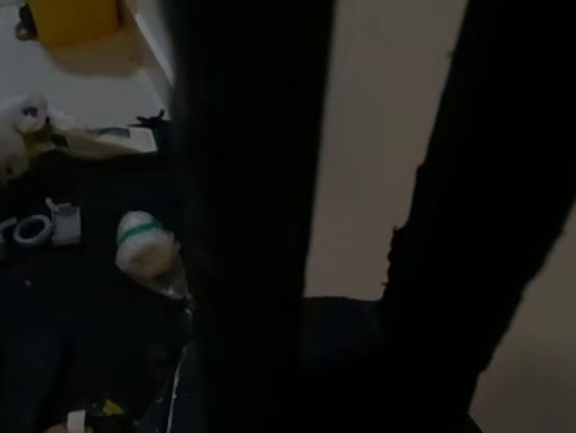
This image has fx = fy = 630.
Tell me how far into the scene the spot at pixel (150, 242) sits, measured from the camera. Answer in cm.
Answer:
51.4 cm
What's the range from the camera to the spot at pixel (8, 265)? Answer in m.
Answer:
0.526 m
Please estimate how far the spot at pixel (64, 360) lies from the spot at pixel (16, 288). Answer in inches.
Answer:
3.4 in
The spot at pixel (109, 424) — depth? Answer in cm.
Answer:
42.9 cm
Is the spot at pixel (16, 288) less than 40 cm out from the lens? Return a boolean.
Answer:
false
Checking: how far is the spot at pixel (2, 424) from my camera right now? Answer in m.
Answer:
0.424 m
